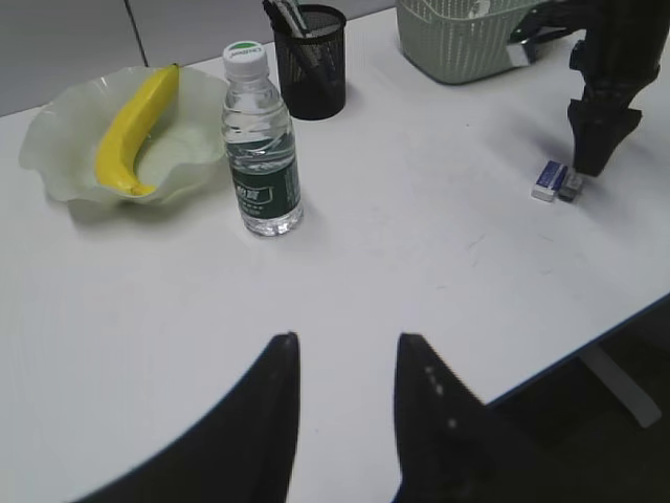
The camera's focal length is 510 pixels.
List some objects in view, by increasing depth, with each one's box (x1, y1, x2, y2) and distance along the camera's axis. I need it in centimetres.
- clear plastic water bottle: [222, 42, 303, 236]; 40.0 cm
- yellow banana: [95, 64, 179, 196]; 52.1 cm
- black mesh pen holder: [273, 5, 347, 121]; 55.9 cm
- pale green bowl: [19, 67, 227, 204]; 57.5 cm
- gray plastic basket: [397, 0, 540, 84]; 59.3 cm

